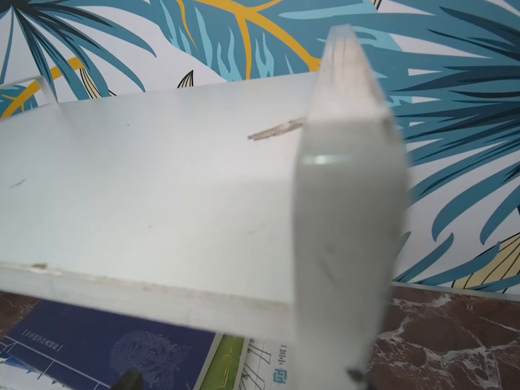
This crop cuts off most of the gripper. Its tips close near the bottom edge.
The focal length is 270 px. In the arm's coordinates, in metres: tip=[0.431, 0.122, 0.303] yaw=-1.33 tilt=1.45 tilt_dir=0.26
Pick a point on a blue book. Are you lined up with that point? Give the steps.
Blue book: at (81, 344)
Where the gripper would land if it went straight down: (241, 381)
Gap right in the picture ≈ -0.141 m
Gap up in the picture ≈ 0.079 m
Picture right, in the arm's axes = (cos(yaw), sin(yaw)) = (cos(-1.33), sin(-1.33)) = (0.238, -0.971)
Picture up, in the arm's axes = (-sin(yaw), cos(yaw)) = (0.971, 0.238)
Move = gap right * picture right + gap up * picture up = -0.141 * (0.238, -0.971) + 0.079 * (0.971, 0.238) = (0.043, 0.156) m
Target = tip + move = (0.431, 0.122) + (0.043, 0.156) = (0.474, 0.278) m
Length of the move = sqrt(0.043^2 + 0.156^2) = 0.162 m
Lined up (within 0.02 m)? 0.162 >= 0.02, so no
